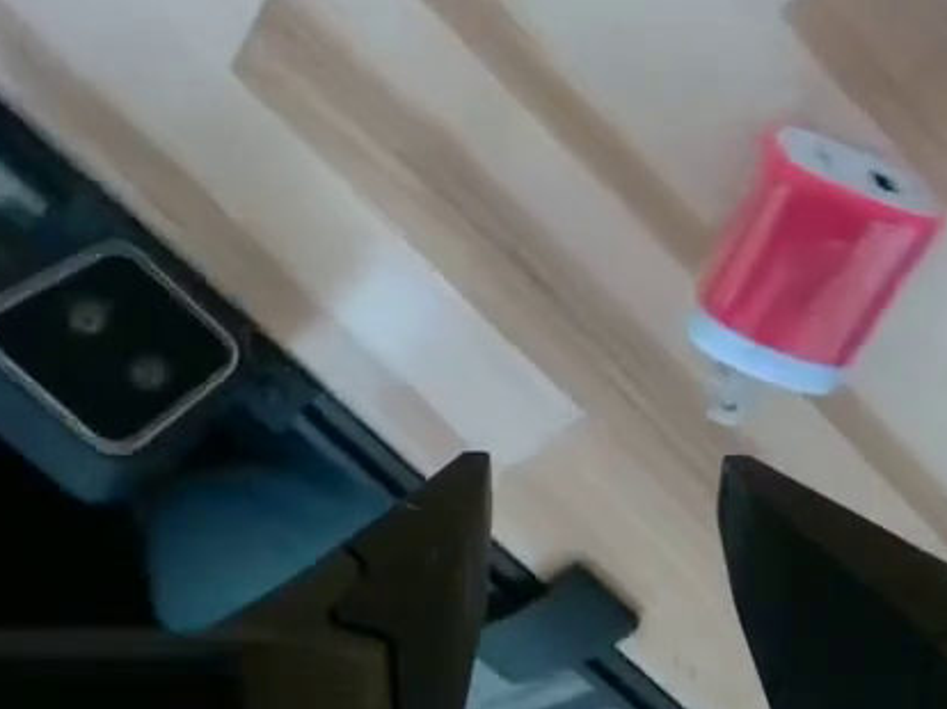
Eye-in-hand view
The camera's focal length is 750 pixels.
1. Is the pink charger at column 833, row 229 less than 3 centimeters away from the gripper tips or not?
No
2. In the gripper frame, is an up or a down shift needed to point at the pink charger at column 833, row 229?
Up
